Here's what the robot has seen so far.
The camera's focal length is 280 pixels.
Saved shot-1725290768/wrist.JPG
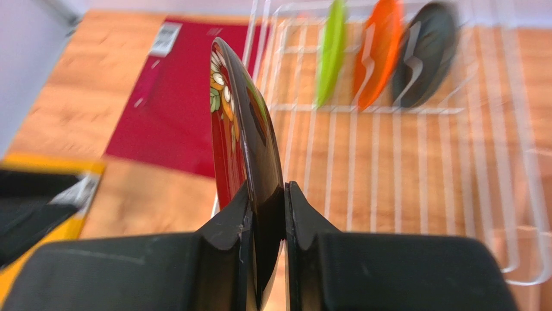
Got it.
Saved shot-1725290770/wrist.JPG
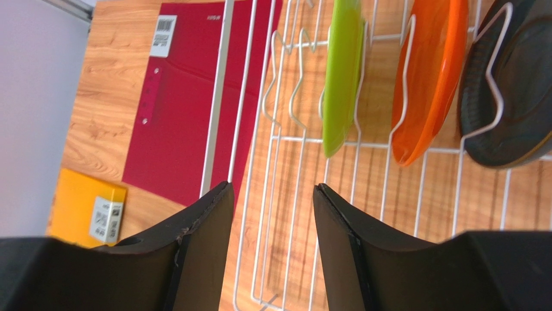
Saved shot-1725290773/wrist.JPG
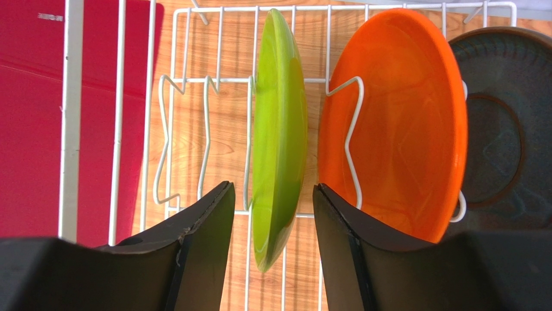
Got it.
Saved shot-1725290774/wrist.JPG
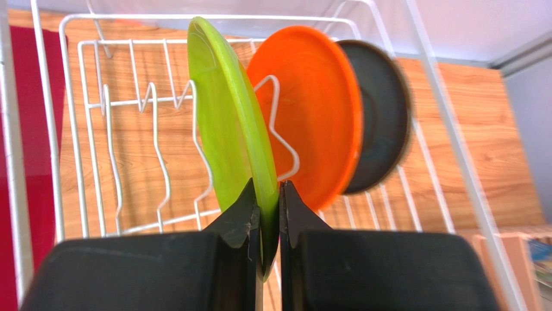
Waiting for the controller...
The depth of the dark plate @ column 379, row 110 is 22.5cm.
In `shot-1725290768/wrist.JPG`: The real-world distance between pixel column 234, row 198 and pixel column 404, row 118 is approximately 37.4cm.
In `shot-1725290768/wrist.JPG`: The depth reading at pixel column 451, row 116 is 39.9cm.
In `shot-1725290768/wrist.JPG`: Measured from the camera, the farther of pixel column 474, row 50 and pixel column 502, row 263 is pixel column 474, row 50.
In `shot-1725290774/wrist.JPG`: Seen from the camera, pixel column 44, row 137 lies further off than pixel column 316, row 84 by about 3.5cm.
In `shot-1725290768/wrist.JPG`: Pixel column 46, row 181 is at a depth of 31.8cm.
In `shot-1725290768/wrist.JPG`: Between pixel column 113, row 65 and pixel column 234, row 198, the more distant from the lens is pixel column 113, row 65.
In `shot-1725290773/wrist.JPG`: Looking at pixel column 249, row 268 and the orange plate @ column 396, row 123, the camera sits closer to the orange plate @ column 396, row 123.
